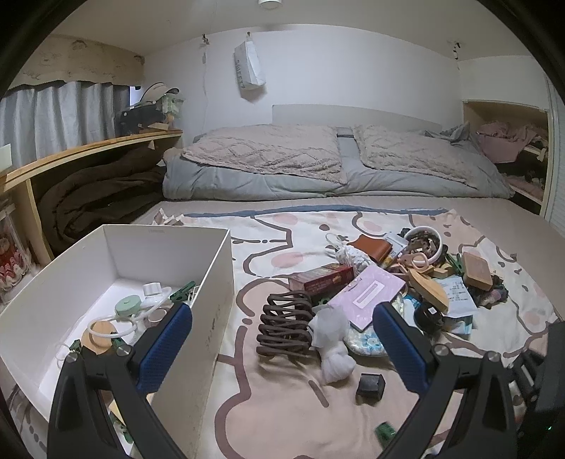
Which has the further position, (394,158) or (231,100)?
(231,100)

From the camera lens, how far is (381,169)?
83.3cm

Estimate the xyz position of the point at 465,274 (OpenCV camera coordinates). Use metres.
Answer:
(0.309, 0.053, 0.260)

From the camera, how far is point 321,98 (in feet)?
3.35

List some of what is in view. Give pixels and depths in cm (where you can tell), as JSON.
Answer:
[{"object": "cubby", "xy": [509, 148]}, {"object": "grey duvet", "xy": [247, 182], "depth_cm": 80.3}, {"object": "brown blanket", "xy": [98, 190], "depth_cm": 44.0}, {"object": "white bag", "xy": [250, 65], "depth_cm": 84.7}, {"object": "wooden shelf", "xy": [87, 150]}, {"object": "white shoebox", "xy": [211, 317], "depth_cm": 21.3}]

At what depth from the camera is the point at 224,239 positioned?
26.8 cm

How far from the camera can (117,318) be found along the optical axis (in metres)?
0.26

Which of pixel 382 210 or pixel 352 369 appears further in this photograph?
pixel 382 210

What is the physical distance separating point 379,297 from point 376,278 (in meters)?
0.03

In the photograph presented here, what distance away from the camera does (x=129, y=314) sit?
259mm

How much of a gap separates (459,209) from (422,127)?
29.62 inches

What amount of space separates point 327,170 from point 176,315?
0.83 meters

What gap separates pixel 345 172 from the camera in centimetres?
83.5

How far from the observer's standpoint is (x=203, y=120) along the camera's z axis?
108.1cm

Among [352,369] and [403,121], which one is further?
[403,121]

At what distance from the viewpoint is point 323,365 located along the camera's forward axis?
19.6 cm

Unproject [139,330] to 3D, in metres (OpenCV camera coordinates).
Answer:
(-0.202, 0.126, 0.244)

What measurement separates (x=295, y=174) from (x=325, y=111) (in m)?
0.57
